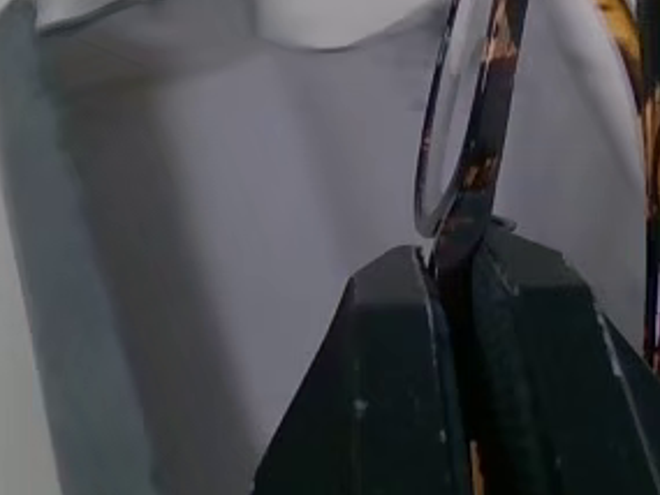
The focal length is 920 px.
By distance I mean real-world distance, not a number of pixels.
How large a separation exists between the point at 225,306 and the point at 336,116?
0.175ft

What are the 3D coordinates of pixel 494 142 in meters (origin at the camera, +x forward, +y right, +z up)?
(0.091, 0.016, 0.011)

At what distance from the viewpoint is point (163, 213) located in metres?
0.191

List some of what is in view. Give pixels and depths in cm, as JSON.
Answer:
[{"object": "case", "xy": [77, 364], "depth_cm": 17.3}]

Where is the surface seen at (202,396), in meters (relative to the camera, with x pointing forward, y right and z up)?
(0.176, -0.024, -0.028)

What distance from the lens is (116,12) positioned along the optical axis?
20.7 centimetres

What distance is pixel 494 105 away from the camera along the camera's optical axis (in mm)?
91

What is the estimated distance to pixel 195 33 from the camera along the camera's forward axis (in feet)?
0.688

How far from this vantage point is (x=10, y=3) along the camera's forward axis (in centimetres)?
20.1

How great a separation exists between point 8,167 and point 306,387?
131mm

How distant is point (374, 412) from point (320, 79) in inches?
6.08

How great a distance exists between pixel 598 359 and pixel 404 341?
0.049ft

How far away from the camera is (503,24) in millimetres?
87

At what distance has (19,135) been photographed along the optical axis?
18.6 cm

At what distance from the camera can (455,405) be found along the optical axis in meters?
0.068
